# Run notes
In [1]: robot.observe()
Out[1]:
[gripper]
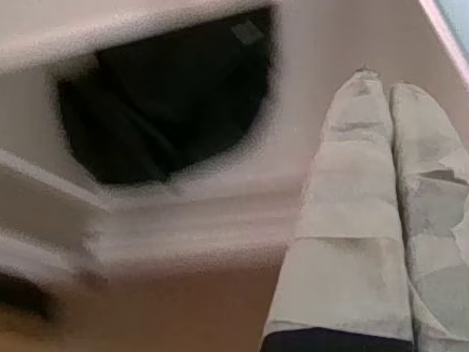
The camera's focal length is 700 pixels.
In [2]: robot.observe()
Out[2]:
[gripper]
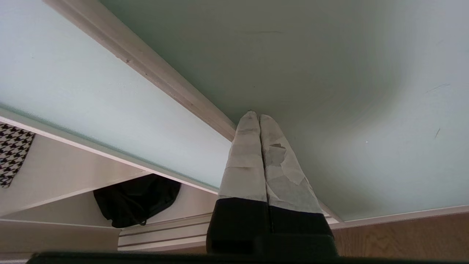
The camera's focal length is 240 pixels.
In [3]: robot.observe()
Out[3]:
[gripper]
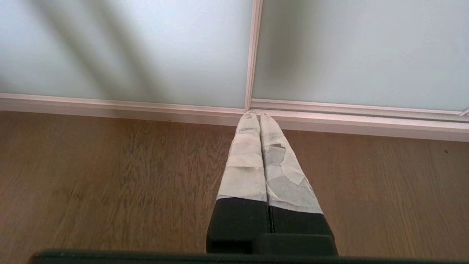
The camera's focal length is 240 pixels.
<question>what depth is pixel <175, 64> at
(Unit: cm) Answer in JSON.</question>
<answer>{"estimate_cm": 59.3}</answer>
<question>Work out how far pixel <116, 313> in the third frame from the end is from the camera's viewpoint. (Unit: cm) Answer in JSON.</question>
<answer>{"estimate_cm": 128.7}</answer>
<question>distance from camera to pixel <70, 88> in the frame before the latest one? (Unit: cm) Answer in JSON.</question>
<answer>{"estimate_cm": 16.0}</answer>
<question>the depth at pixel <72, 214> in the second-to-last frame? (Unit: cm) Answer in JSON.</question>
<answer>{"estimate_cm": 86.4}</answer>
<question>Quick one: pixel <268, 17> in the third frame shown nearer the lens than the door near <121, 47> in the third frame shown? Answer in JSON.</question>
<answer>{"estimate": true}</answer>
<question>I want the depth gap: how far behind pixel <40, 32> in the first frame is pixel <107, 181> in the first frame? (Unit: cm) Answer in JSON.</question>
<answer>{"estimate_cm": 39.7}</answer>
